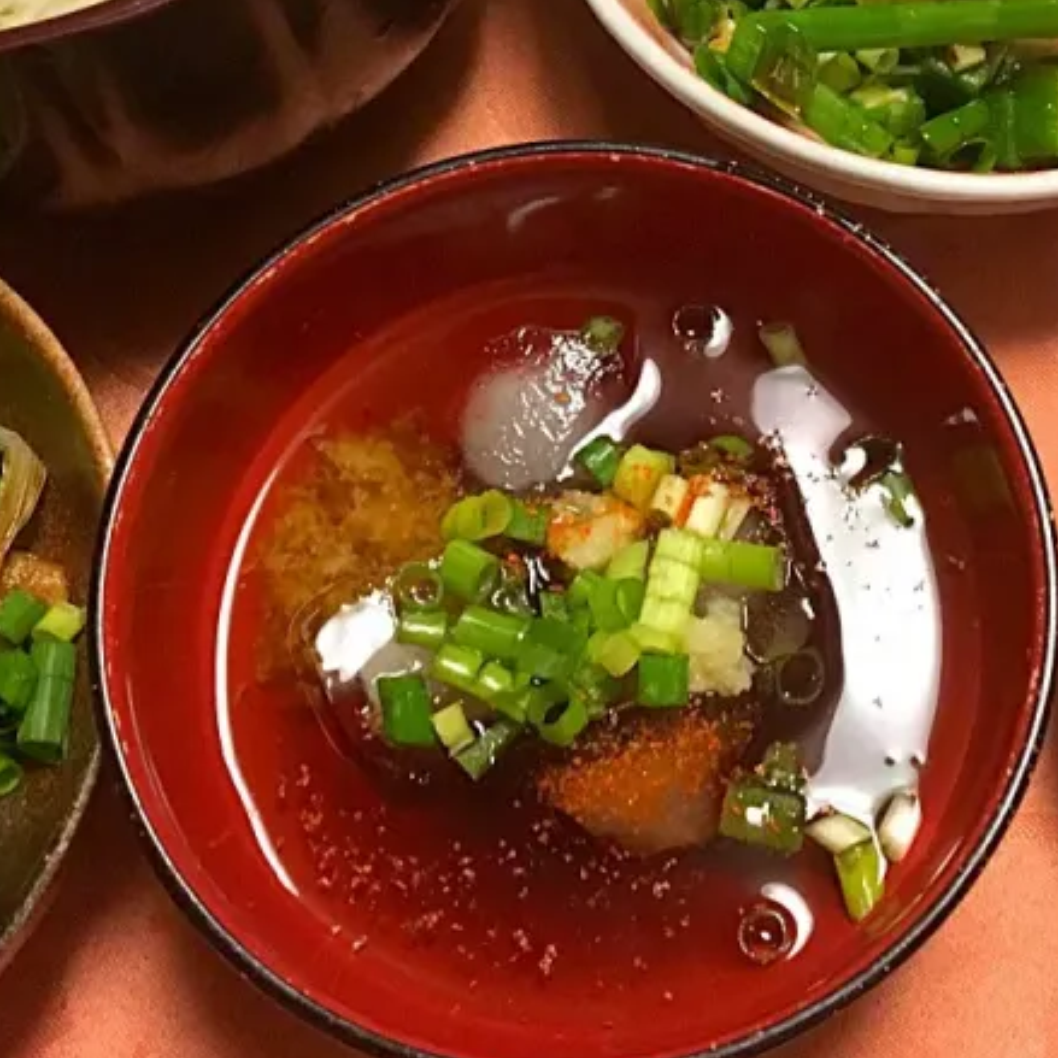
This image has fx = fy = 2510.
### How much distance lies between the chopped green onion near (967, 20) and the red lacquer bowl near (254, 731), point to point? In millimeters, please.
Best guess: 130 mm.

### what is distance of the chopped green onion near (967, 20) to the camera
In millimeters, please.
The chopped green onion near (967, 20) sits about 328 mm away.

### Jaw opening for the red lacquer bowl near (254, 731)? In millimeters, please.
Somewhere near 114 mm.

